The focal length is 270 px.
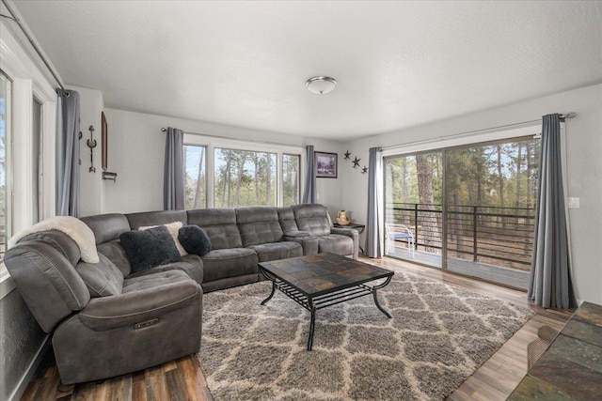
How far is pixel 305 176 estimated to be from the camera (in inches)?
208

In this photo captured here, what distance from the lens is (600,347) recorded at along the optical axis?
898 millimetres

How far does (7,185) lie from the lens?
1.90 metres

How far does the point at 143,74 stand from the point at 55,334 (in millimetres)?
2250

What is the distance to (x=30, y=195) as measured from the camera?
2.10m

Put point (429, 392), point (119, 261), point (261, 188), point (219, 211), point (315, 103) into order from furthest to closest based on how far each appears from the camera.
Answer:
1. point (261, 188)
2. point (219, 211)
3. point (315, 103)
4. point (119, 261)
5. point (429, 392)

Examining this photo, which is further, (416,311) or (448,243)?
(448,243)

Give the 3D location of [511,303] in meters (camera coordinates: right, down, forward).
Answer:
(2.35, 1.15, 2.96)

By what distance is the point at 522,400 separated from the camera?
0.68 m

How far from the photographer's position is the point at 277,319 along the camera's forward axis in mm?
2553

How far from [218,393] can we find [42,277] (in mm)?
1202

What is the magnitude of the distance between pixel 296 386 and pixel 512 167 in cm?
389

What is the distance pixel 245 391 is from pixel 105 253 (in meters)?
1.89

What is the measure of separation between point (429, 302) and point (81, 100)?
445cm

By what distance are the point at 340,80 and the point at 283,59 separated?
69 cm

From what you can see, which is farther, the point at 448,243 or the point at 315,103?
the point at 448,243

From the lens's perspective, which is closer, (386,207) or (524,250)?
(524,250)

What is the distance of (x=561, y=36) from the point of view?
1892mm

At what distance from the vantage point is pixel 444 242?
428 centimetres

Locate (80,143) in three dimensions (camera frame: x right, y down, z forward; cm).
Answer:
(-242, -63, 292)

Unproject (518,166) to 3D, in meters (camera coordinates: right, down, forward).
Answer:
(2.94, -0.46, 3.59)

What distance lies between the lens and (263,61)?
2293 millimetres

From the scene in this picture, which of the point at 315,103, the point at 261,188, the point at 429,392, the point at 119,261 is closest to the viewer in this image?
the point at 429,392
